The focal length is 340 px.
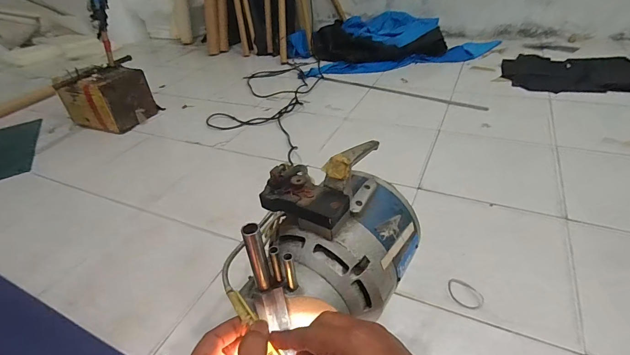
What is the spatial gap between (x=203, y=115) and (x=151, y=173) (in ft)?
1.50

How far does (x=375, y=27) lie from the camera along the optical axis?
2111mm

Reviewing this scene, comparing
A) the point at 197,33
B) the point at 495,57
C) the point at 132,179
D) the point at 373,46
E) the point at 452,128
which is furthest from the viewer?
the point at 197,33

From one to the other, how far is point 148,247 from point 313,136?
731mm

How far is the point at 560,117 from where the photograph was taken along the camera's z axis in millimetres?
1324

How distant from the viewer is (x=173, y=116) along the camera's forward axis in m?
1.62

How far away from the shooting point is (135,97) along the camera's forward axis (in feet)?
5.13

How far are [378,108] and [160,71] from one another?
138.9 cm

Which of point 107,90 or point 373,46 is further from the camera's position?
point 373,46

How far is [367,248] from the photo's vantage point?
348mm

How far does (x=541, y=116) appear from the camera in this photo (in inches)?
52.49

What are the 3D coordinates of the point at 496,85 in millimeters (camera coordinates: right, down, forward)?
(855, -434, 1596)

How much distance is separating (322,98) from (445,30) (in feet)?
3.75

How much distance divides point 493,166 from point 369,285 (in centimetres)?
109.9

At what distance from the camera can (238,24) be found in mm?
2242

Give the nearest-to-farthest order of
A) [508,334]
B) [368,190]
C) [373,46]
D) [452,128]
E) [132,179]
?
[368,190] → [508,334] → [132,179] → [452,128] → [373,46]

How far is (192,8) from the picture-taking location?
219.5cm

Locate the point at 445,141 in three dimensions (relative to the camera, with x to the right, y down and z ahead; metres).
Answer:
(0.518, -0.145, 1.348)

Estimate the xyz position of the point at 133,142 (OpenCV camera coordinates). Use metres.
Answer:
(-0.751, -0.145, 1.403)

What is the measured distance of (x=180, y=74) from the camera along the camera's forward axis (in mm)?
2077

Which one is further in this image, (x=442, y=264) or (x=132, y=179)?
(x=132, y=179)

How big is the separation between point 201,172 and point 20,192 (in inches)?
26.86

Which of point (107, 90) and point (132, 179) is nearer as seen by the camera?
point (132, 179)
